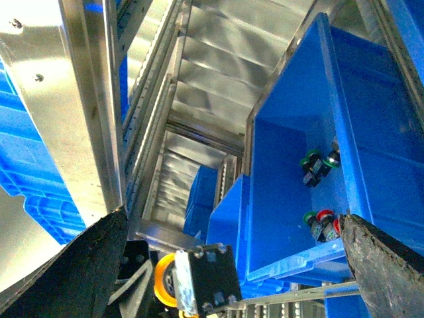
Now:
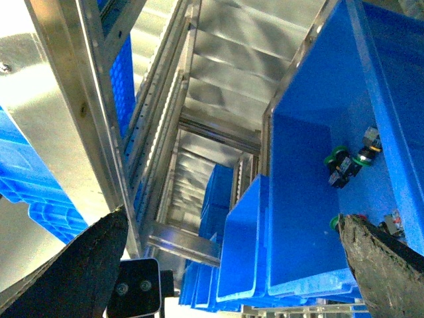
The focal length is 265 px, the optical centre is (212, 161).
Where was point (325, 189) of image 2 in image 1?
[300, 188]
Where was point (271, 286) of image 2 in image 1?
[250, 272]
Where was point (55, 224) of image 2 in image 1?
[49, 218]
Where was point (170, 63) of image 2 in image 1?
[160, 68]
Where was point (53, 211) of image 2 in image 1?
[47, 205]
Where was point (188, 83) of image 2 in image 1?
[176, 86]
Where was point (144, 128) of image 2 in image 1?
[136, 129]
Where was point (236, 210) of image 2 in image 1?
[220, 208]
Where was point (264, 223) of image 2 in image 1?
[245, 218]
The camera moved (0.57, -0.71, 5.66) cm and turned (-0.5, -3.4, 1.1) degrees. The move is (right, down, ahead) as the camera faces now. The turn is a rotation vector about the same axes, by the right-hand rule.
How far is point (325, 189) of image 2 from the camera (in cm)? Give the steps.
Same point in image 1: (300, 188)
Lens distortion: small
Corrected for the turn = (300, 188) rotated by (0.5, 3.4, -1.1) degrees = (318, 184)
Shift in x = 318 - 325 = -7 px, too small to triangulate
Depth: about 61.3 cm
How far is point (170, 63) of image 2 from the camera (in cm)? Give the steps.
Same point in image 1: (160, 68)
Lens distortion: small
Corrected for the turn = (160, 68) rotated by (0.5, 3.4, -1.1) degrees = (174, 67)
Shift in x = 174 - 170 = 4 px, too small to triangulate
Depth: about 84.3 cm
